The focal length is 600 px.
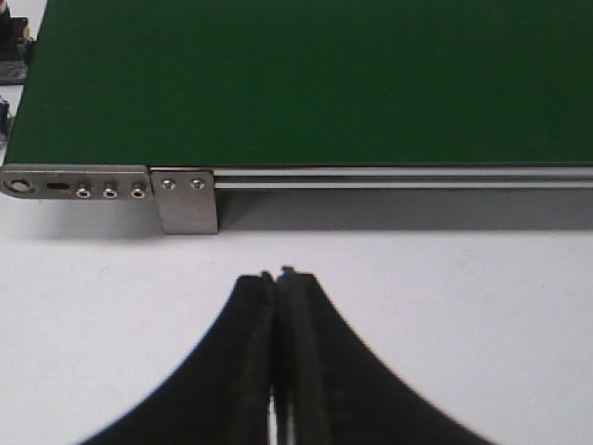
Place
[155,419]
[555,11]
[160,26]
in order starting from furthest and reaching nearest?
[555,11] → [160,26] → [155,419]

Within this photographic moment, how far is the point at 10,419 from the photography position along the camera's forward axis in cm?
31.7

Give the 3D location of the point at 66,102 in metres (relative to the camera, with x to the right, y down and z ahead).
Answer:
(-0.129, -0.067, 0.330)

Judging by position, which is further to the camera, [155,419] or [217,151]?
[217,151]

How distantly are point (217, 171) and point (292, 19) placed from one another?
0.123 meters

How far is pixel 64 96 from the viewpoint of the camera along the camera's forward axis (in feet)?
1.092

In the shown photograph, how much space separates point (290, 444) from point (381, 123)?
0.266 meters

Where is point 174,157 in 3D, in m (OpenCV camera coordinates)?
(-0.065, -0.034, 0.317)

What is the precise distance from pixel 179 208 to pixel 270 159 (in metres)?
0.064

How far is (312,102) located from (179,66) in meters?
0.082

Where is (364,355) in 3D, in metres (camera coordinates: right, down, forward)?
(0.010, 0.019, 0.088)

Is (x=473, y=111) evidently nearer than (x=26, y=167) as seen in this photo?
No

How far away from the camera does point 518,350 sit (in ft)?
1.154

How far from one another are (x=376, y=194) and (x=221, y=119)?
0.122m

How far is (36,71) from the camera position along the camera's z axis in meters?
0.340

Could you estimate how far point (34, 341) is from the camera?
337 mm

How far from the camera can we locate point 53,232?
0.369 m

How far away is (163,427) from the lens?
6.9 cm

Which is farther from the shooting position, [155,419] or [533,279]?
[533,279]

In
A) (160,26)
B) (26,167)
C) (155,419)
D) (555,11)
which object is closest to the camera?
(155,419)

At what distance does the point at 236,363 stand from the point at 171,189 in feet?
0.827

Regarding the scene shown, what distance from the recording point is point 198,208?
0.345m

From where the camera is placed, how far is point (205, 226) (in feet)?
1.197
